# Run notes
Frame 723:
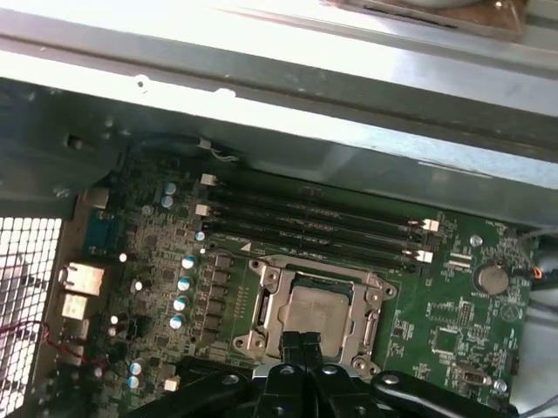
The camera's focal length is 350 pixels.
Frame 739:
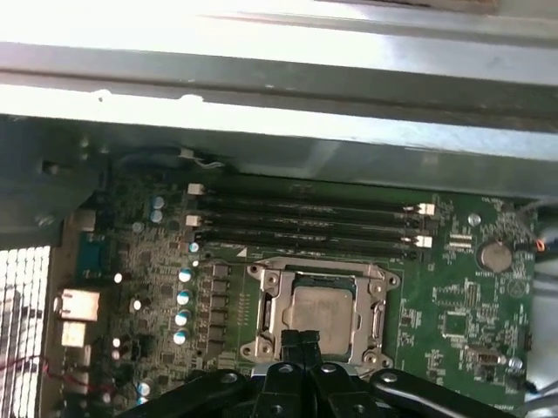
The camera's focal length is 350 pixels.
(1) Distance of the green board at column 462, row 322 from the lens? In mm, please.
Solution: 233
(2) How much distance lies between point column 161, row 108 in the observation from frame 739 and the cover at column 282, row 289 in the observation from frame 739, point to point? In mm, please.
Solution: 162
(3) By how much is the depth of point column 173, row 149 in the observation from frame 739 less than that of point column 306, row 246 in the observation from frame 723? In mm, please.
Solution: 52
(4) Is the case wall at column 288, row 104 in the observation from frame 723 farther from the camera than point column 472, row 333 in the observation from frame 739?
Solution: Nope.
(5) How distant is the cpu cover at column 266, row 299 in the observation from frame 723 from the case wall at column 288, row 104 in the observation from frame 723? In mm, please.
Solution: 167
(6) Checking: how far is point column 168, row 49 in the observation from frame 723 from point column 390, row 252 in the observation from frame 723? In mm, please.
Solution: 193
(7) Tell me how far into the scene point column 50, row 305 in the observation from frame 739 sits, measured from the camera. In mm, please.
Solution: 200
